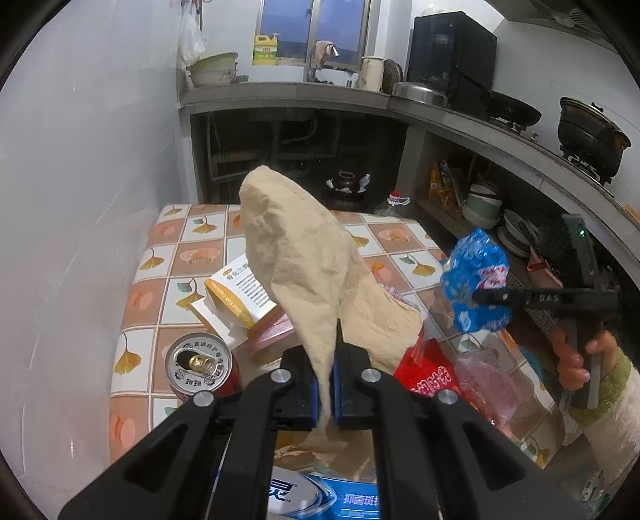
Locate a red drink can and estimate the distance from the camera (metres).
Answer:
[200,368], 0.162 metres

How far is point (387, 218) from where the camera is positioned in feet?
1.80

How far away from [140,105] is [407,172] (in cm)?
105.6

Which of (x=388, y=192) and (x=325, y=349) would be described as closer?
(x=325, y=349)

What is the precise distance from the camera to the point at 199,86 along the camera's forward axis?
2.298 feet

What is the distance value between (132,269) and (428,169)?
1.12 m

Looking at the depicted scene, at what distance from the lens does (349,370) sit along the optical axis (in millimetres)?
83

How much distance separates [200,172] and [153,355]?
1.09 meters

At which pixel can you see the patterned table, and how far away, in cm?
(176,239), 41.8 cm

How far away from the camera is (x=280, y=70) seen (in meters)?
1.10

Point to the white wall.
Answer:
[79, 160]

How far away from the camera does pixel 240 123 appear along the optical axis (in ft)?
3.88

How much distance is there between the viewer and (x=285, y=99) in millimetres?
825

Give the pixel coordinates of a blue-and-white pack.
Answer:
[320,496]

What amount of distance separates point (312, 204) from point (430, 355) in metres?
0.24

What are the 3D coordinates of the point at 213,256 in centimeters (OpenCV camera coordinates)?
(-18.3, -2.4, 39.4)

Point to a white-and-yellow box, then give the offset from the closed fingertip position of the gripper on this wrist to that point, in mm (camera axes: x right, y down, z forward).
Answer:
(236, 292), offset (-80, -13, 95)

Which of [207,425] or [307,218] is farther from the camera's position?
[307,218]

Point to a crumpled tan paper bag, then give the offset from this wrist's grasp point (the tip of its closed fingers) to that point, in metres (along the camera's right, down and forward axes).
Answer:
(303, 260), offset (-0.006, -0.039, -0.028)

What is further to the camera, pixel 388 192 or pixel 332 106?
pixel 388 192

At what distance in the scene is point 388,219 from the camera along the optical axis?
54.1cm

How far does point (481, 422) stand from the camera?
0.05 m

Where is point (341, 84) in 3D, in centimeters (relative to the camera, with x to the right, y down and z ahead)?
(13.8, -116.9, 122.7)
